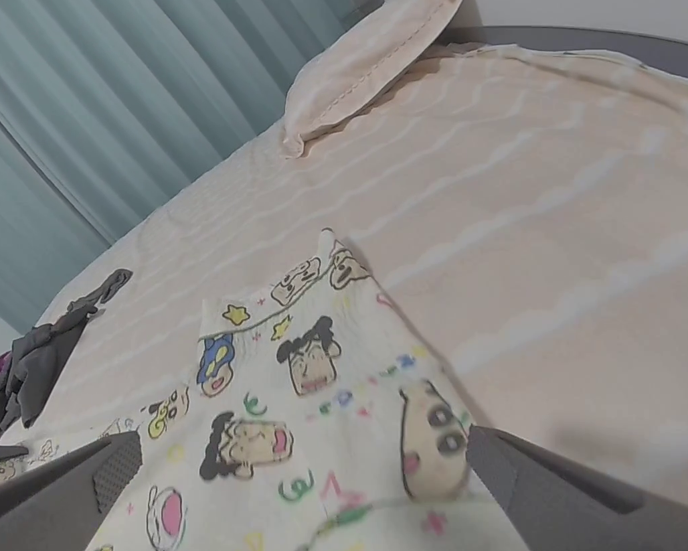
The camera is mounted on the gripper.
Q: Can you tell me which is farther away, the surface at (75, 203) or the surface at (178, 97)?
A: The surface at (75, 203)
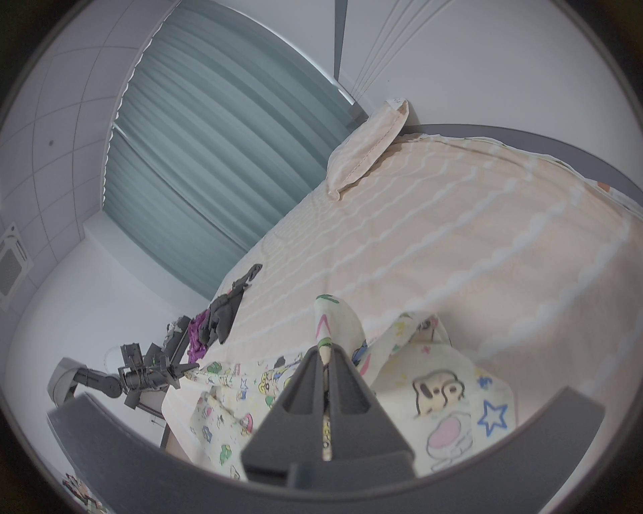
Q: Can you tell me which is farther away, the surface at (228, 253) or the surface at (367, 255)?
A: The surface at (228, 253)
